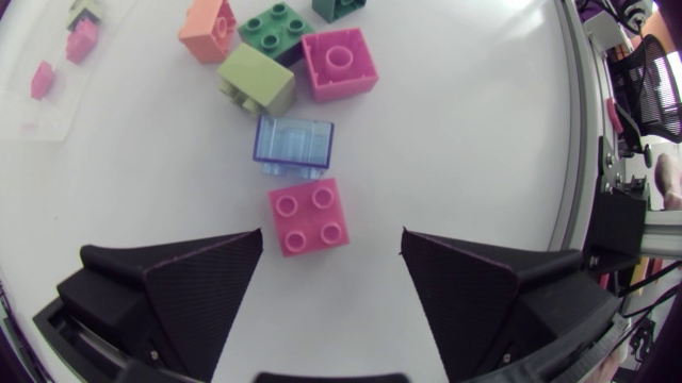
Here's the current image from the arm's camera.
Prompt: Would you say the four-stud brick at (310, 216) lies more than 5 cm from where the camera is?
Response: Yes.

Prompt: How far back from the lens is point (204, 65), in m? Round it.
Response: 0.12

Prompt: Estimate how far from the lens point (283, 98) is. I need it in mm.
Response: 107

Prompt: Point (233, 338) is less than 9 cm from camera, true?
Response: No.

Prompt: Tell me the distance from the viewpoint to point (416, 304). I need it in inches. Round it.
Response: 5

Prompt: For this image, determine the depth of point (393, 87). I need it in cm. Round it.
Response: 13

